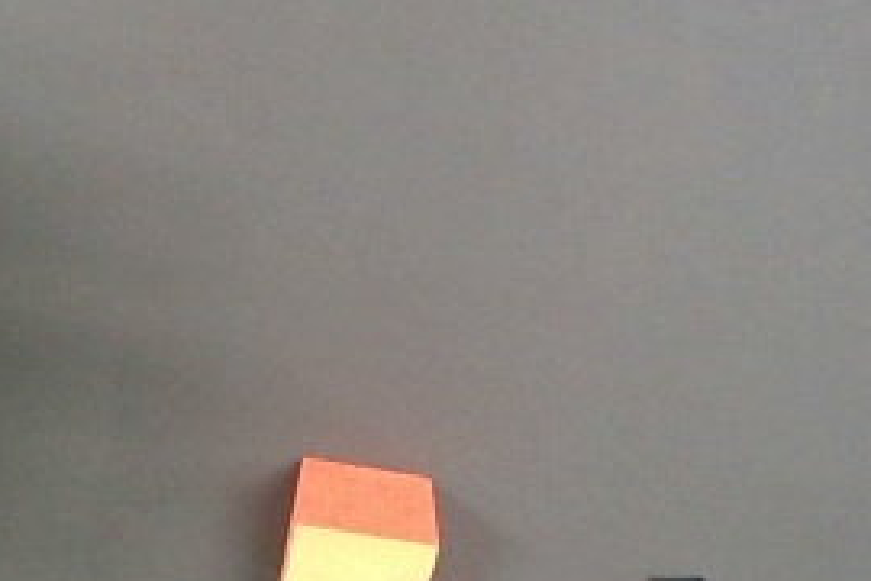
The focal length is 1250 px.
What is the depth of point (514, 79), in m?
0.53
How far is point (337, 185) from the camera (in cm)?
53.7
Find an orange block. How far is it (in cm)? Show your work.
Location: (362, 540)
Endpoints: (284, 553), (430, 579)
Apparent size = √((430 - 284)² + (579 - 553)²) = 148 px
Actual size ≈ 6.1 cm
Distance = focal length · actual size / apparent size = 1250 · 6.1 / 148 = 51.5 cm
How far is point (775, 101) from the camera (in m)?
0.53
